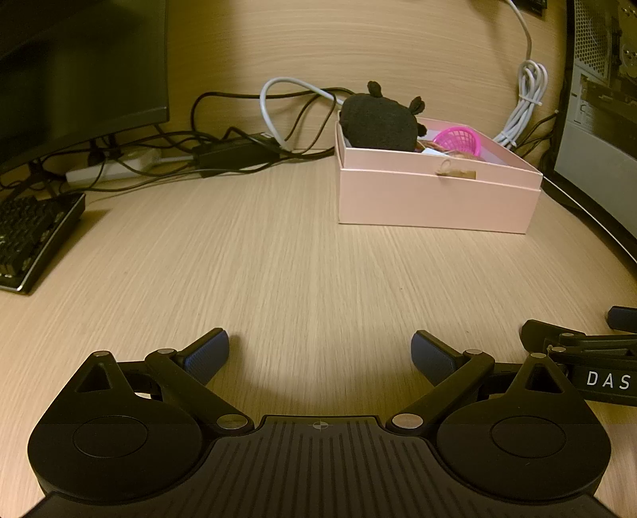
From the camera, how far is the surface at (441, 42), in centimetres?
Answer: 31.5 centimetres
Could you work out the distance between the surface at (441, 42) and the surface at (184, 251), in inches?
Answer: 16.7 inches
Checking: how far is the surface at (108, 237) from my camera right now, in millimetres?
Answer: 238 millimetres
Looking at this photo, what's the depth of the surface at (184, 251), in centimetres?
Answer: 22.3 centimetres
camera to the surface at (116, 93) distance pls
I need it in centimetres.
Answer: 22.9 centimetres
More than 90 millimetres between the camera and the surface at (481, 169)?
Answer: yes
